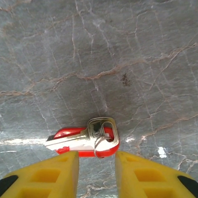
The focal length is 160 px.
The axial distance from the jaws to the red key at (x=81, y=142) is 2 cm.
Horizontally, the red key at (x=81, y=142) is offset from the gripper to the left.
